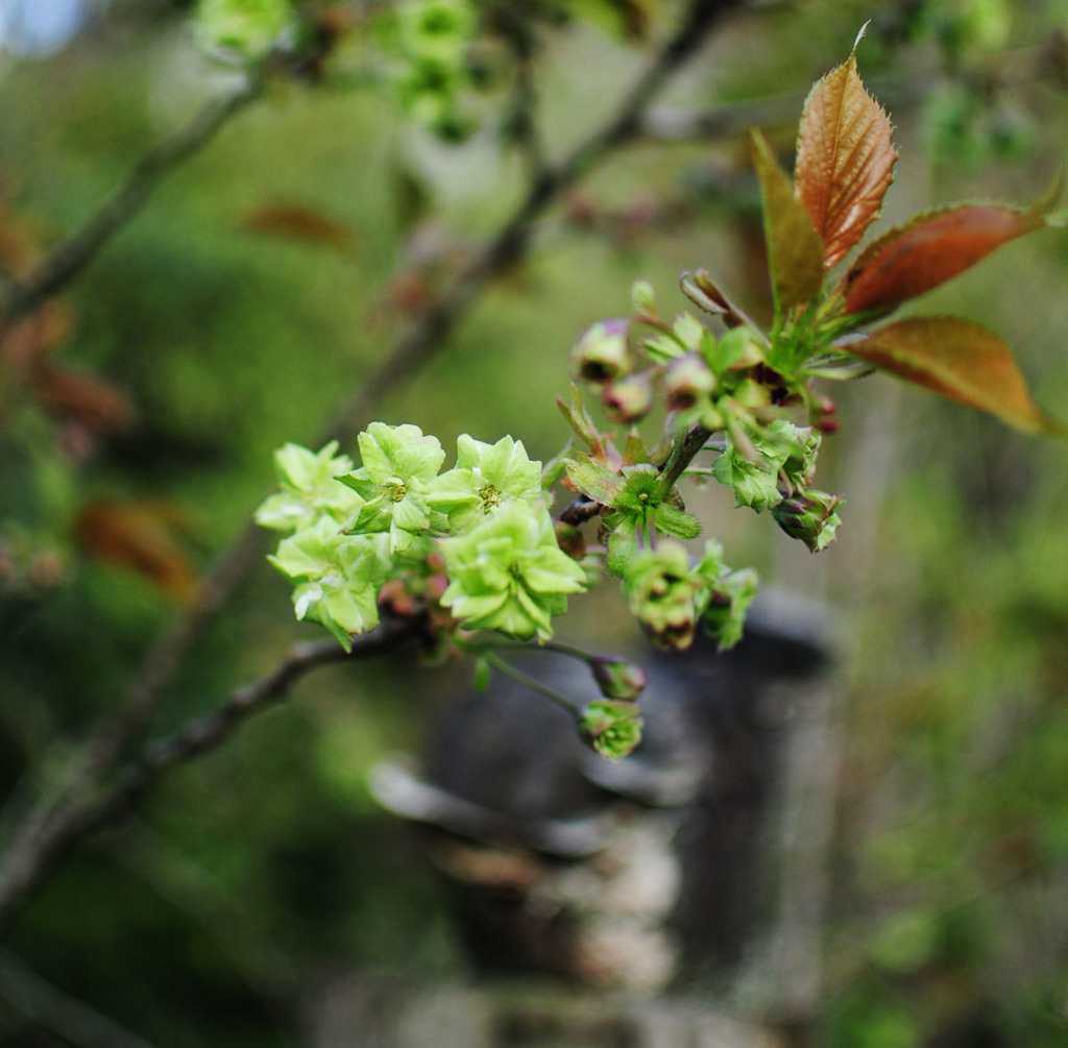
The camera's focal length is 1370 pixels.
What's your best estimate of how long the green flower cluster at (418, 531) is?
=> 10 centimetres
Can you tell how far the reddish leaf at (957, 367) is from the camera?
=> 35 centimetres
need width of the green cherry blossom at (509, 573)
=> 4 centimetres
